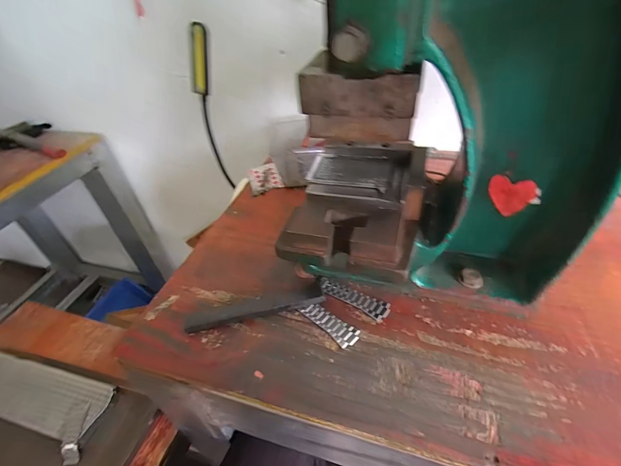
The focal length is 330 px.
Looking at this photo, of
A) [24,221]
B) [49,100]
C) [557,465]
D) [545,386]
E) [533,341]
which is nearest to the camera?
[557,465]

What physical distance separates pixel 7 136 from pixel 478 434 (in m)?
1.071

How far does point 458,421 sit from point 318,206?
227mm

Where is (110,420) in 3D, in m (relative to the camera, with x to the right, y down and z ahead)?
(-0.305, 0.287, 0.509)

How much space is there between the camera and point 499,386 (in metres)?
0.290

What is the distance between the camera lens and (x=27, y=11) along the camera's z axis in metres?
0.778

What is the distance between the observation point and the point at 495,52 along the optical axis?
0.251 m

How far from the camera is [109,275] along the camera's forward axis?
4.524 feet

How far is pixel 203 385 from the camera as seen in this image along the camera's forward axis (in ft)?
1.081

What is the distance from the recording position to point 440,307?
0.356m

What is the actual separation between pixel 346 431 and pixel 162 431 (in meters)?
0.358

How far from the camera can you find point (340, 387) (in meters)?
0.304

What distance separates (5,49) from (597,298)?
3.871ft

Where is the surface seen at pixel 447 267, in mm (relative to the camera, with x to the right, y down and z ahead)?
(152, 38, 370)

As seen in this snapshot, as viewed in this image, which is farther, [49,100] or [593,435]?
[49,100]

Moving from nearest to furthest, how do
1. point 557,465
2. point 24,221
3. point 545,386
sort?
point 557,465, point 545,386, point 24,221

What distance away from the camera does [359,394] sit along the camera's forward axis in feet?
0.981

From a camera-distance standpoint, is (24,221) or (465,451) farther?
(24,221)

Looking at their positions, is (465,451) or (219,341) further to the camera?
(219,341)

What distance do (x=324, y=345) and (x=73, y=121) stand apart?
1.034 m

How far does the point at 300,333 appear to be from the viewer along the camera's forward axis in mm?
349

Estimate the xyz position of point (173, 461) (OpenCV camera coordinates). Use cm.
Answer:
(-20.7, 34.7, 50.5)

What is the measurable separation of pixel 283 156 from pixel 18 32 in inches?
29.69
